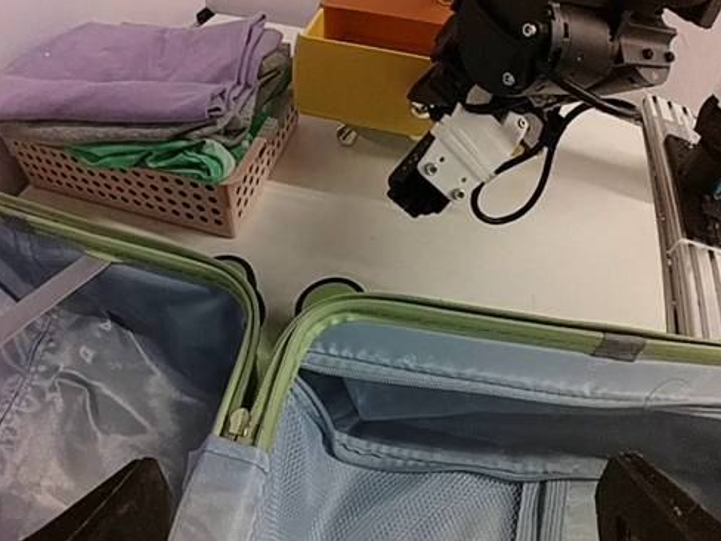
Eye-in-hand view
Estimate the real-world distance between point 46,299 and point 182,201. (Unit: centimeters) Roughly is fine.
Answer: Roughly 17 cm.
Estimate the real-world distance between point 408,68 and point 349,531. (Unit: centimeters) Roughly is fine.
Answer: Roughly 33 cm.
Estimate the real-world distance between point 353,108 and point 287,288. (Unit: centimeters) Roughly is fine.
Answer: Roughly 16 cm.
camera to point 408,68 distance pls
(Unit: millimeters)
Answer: Roughly 349 mm.
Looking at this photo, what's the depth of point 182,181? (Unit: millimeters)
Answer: Roughly 405 mm.
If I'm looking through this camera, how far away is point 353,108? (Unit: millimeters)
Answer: Roughly 390 mm.
